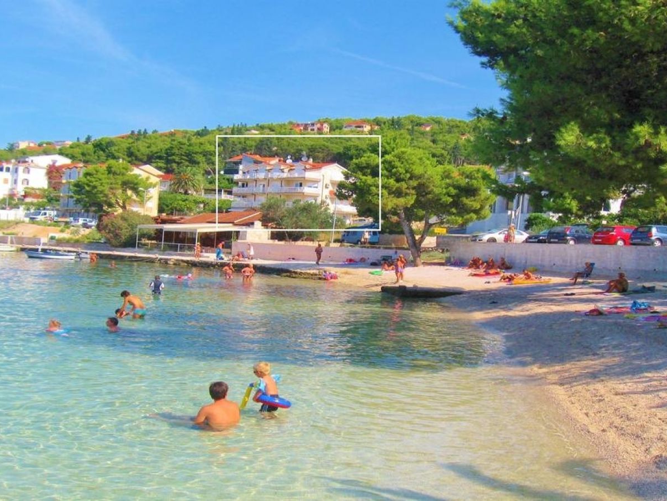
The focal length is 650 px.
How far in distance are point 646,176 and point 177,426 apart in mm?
11440

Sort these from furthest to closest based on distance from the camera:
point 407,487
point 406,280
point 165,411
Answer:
1. point 406,280
2. point 165,411
3. point 407,487

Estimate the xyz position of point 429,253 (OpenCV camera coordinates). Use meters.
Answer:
(7.10, 0.23, 47.98)

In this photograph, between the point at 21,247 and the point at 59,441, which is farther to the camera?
the point at 21,247

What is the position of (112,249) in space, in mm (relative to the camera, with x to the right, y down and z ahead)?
(-22376, -139, 66417)

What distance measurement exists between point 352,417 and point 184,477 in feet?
11.0

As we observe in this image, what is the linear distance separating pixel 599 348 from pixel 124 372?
10.2 metres

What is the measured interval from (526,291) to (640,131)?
51.0ft

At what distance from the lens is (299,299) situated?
2938 cm

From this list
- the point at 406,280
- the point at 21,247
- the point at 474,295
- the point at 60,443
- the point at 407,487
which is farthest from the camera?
the point at 21,247

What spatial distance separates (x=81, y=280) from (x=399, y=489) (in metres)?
31.9

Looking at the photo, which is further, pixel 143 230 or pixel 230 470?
pixel 143 230

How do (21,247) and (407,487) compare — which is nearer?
(407,487)

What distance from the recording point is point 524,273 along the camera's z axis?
31337 mm

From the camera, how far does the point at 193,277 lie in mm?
41367

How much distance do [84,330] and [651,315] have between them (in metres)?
15.5

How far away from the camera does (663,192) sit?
14.7 metres

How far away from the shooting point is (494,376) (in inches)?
535

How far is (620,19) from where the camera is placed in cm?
1331

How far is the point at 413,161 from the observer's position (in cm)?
4225

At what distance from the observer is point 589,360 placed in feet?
44.9

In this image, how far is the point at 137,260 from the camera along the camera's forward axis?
56723mm

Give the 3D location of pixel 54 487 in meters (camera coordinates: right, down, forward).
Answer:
(-3.12, 2.65, 7.33)
